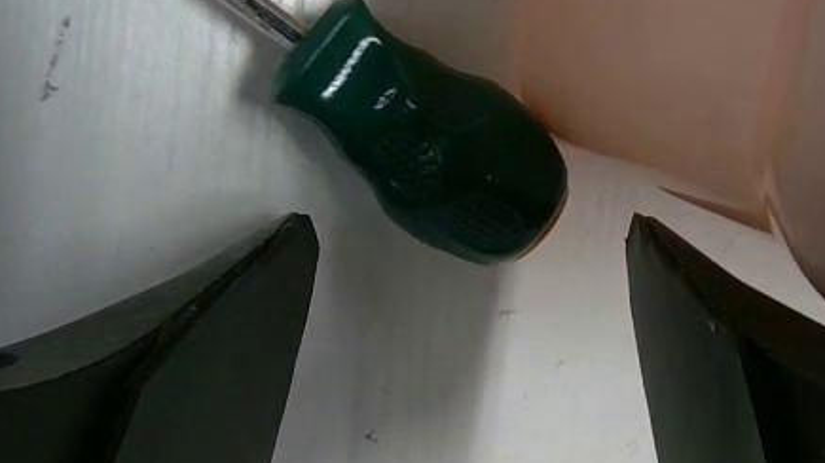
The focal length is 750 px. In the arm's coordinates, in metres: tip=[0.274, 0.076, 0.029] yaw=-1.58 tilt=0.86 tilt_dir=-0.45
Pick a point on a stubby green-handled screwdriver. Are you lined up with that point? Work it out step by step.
Stubby green-handled screwdriver: pixel (463, 169)
Spot straight below the gripper: (467, 234)
Gap right in the picture ≈ -0.005 m
Gap up in the picture ≈ 0.015 m
Picture right, in the arm's axes = (cos(yaw), sin(yaw)) = (cos(-1.58), sin(-1.58)) = (-0.009, -1.000)
Picture up, in the arm's axes = (-sin(yaw), cos(yaw)) = (1.000, -0.009)
Move = gap right × picture right + gap up × picture up = -0.005 × (-0.009, -1.000) + 0.015 × (1.000, -0.009) = (0.015, 0.005) m
Target = tip + move = (0.274, 0.076) + (0.015, 0.005) = (0.289, 0.081) m
Distance to move = √(0.015² + 0.005²) = 0.016 m
Lined up (within 0.02 m)? 0.016 < 0.02, so yes
